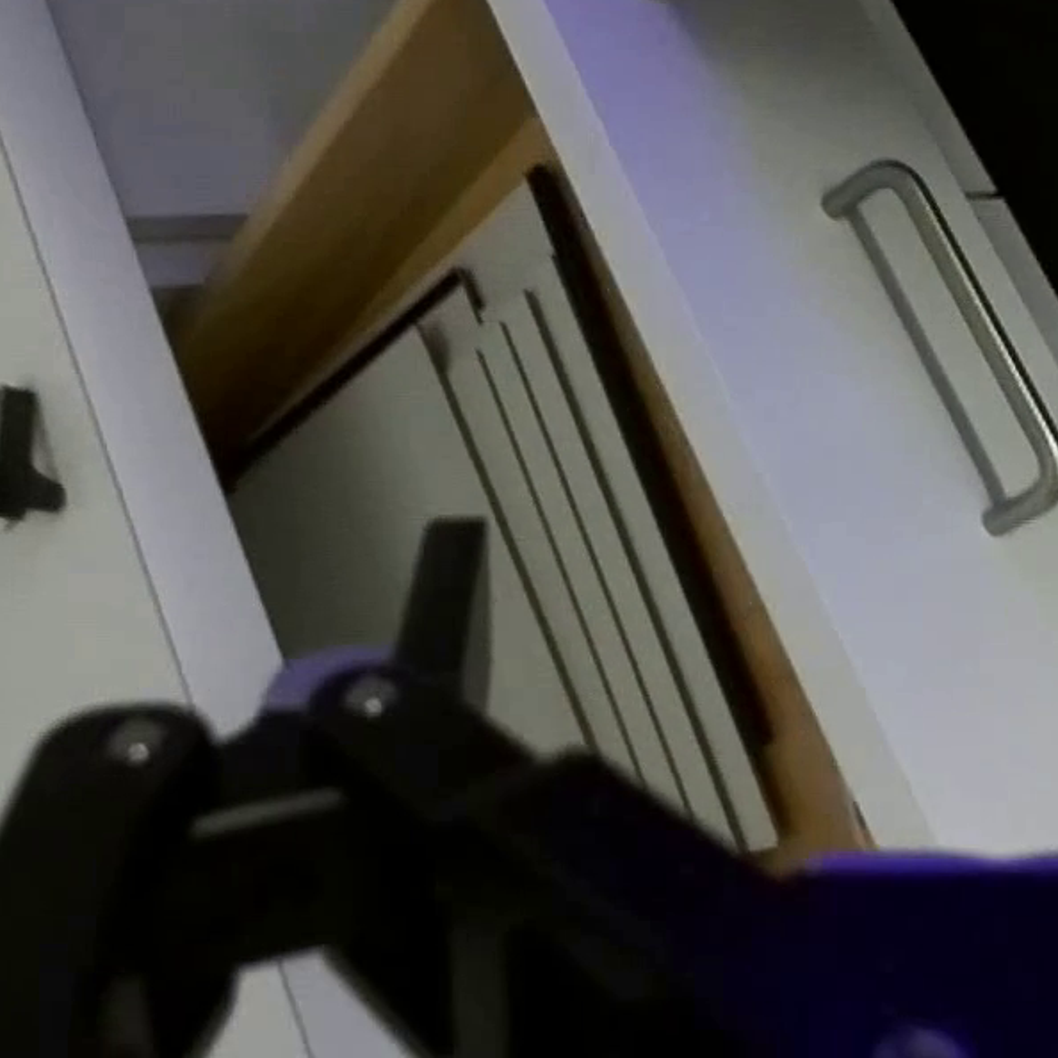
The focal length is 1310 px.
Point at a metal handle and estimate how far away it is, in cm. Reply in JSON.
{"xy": [1019, 508], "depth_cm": 34.3}
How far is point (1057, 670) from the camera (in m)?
0.337
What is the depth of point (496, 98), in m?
0.496
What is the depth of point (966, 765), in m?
0.304
